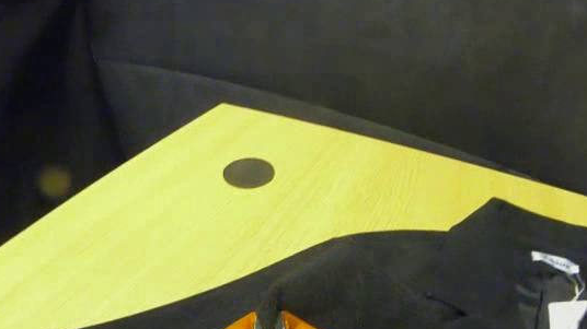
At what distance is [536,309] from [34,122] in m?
0.89

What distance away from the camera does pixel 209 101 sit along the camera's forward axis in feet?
2.17

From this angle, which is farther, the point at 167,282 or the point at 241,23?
the point at 241,23

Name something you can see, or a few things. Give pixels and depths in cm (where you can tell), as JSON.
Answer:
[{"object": "white tag", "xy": [564, 325]}, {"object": "black garment", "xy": [444, 306], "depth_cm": 20.1}, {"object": "yellow wooden table", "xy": [181, 228], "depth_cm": 25.8}]

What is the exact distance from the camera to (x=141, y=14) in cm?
60.7

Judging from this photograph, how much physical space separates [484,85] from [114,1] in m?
0.69

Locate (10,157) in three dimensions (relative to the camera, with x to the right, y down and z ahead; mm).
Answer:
(-597, -28, 596)

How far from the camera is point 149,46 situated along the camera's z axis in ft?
2.11

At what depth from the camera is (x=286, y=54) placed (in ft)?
1.78

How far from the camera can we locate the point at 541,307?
0.20 metres

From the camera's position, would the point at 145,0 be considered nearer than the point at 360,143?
No

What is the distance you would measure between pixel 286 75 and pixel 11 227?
70.2 centimetres

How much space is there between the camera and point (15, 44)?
1.753ft

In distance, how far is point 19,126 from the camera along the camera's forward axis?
600mm

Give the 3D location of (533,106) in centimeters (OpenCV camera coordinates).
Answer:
(31.4, -9.0, 39.0)

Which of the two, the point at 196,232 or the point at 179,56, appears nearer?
the point at 196,232

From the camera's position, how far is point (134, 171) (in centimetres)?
32.3

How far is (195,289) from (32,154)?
2.255 feet
